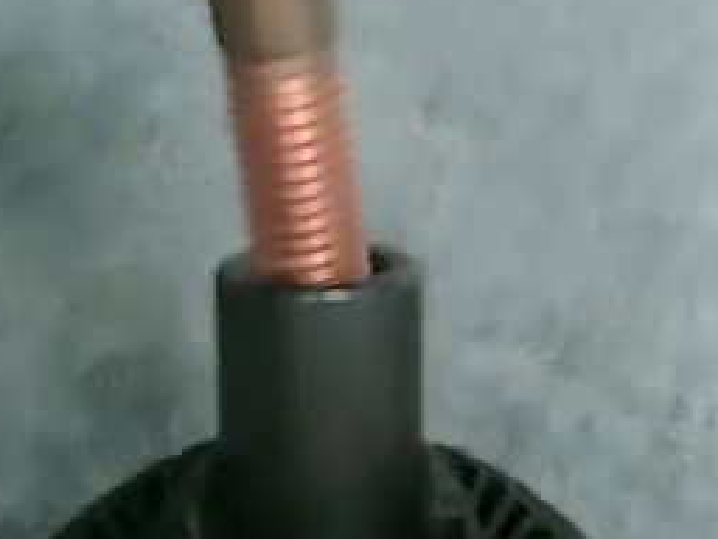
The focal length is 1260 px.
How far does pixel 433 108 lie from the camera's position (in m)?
0.31

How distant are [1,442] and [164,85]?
4.15 inches

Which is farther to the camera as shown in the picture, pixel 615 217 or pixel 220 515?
pixel 615 217

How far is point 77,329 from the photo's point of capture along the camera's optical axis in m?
0.24

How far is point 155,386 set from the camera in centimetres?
23.8

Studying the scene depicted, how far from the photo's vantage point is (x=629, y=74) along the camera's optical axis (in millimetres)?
328

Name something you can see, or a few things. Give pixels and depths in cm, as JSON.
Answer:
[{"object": "black sleeve", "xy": [312, 450], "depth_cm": 10.9}]

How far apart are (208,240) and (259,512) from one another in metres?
0.16

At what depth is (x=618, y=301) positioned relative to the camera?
0.27 meters

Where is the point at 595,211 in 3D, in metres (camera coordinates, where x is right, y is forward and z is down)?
(0.055, 0.289, -0.013)

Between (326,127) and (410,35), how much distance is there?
0.731ft

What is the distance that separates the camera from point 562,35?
336mm

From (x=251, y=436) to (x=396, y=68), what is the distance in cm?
21.6

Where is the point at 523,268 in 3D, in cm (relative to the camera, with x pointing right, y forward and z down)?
(3.6, 27.3, 0.0)

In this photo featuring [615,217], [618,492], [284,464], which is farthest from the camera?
[615,217]

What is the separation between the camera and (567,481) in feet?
0.77

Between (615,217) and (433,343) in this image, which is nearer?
(433,343)

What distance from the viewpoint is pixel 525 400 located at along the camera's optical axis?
0.25 m
